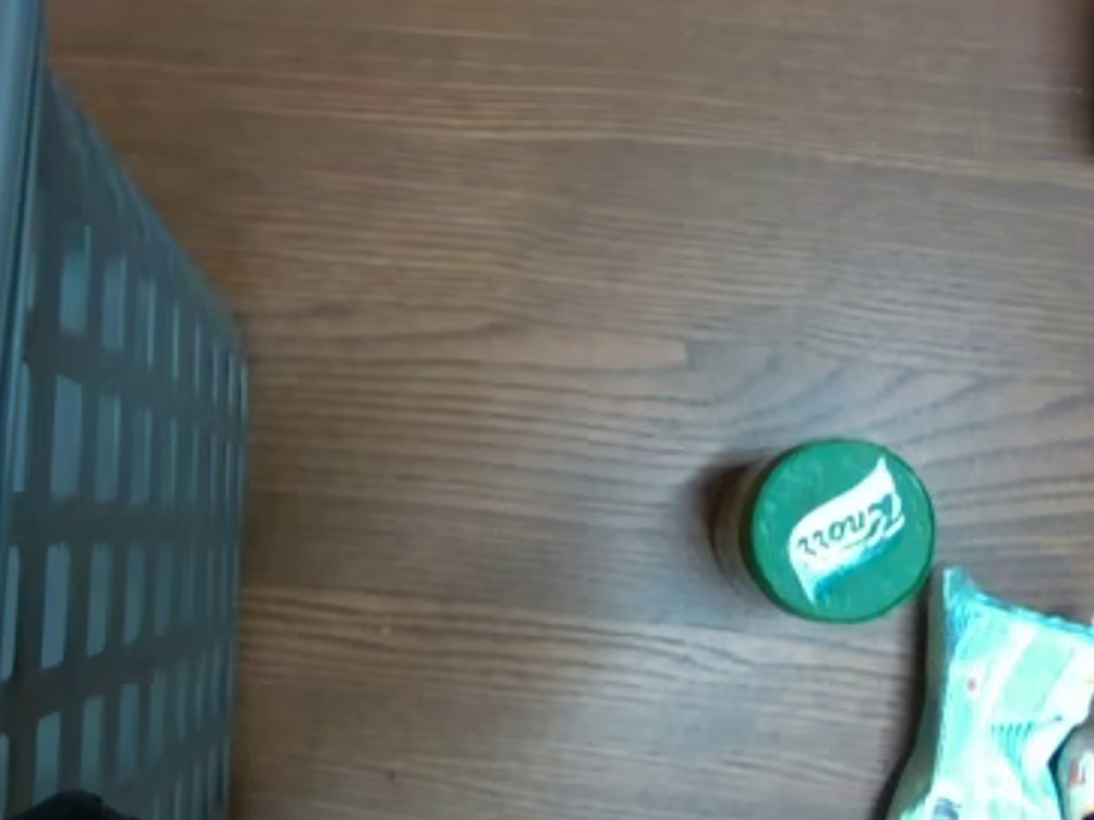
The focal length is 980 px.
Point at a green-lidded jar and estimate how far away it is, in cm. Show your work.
Location: (824, 532)
Opposite edges: (748, 576), (924, 488)
Apparent size = sqrt((924 - 748)**2 + (576 - 488)**2) = 197 px
Physical size ~ 6.7 cm
Distance from the camera = focal length * physical size / apparent size = 980 * 6.7 / 197 = 33.3 cm
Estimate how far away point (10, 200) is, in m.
0.151
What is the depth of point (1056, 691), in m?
0.396
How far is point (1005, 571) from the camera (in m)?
0.428
